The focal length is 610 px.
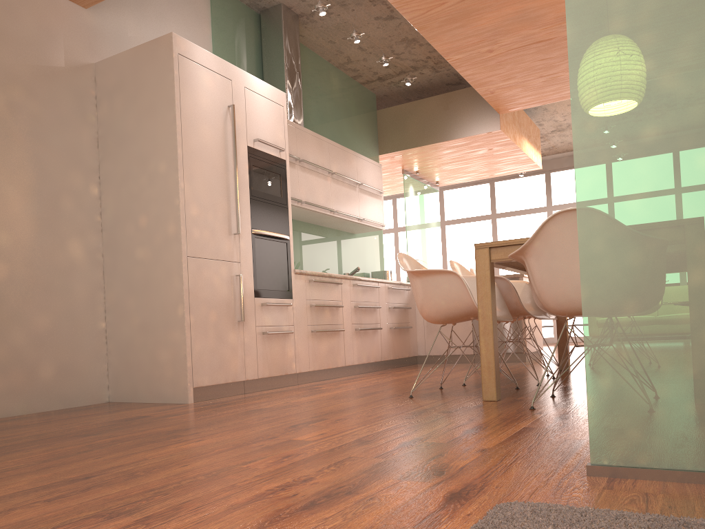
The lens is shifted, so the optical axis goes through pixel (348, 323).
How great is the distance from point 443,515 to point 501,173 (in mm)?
8419

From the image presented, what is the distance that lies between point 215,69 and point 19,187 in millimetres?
1461

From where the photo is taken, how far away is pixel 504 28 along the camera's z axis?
494 centimetres

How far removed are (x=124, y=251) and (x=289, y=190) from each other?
1381 millimetres

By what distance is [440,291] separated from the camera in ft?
11.0

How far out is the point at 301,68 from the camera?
247 inches

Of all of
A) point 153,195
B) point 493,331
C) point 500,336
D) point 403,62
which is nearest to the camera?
point 493,331

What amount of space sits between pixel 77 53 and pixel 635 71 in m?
3.70

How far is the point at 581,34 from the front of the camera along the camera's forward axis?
59.5 inches

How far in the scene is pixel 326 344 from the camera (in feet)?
16.7

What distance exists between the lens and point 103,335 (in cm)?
403

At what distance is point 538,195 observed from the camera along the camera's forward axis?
11.1 meters

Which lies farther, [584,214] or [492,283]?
[492,283]

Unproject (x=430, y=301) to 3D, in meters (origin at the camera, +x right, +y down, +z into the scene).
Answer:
(0.46, -0.12, 3.40)

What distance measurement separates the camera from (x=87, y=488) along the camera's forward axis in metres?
1.64

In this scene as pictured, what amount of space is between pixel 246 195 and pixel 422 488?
3.21 m

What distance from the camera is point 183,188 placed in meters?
3.74

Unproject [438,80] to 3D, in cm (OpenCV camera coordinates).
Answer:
(111, -296, 741)

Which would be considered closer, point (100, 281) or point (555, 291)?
point (555, 291)

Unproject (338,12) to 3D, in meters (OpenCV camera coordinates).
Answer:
(-0.09, -2.92, 5.71)

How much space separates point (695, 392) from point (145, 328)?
323 centimetres

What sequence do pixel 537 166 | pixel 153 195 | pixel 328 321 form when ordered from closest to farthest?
1. pixel 153 195
2. pixel 328 321
3. pixel 537 166

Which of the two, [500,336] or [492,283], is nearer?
[492,283]
